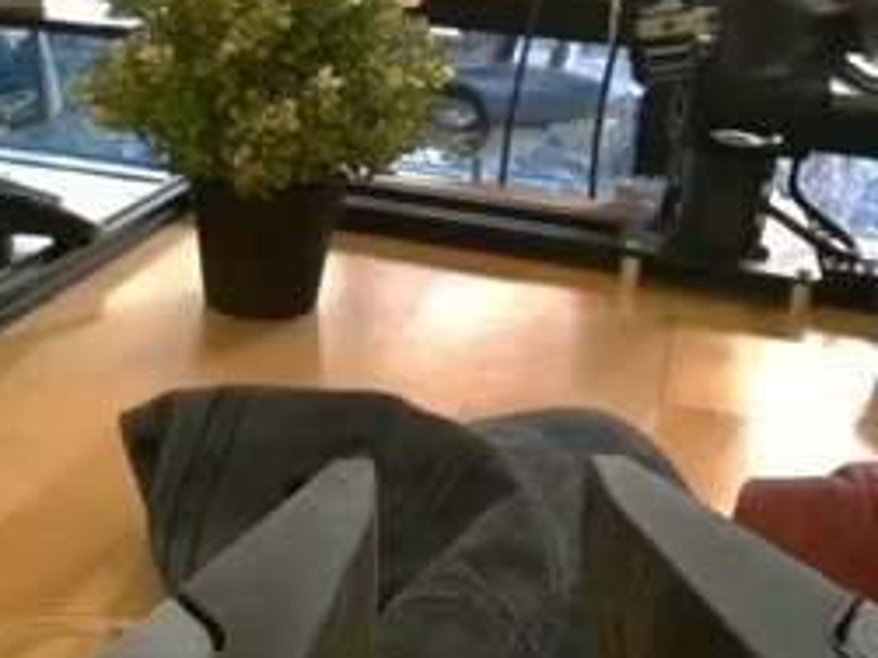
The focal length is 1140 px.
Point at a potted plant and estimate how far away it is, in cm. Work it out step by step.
Position in the image: (278, 75)
Opposite edges: (117, 2), (379, 171)
Size in pixels = sqrt((379 - 117)^2 + (171 - 2)^2) = 312 px
True size ≈ 15.6 cm
Depth = focal length * true size / size in pixels = 1140 * 15.6 / 312 = 57.0 cm
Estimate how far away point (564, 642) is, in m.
0.335
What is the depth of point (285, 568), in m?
0.078
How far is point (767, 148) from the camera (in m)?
0.709
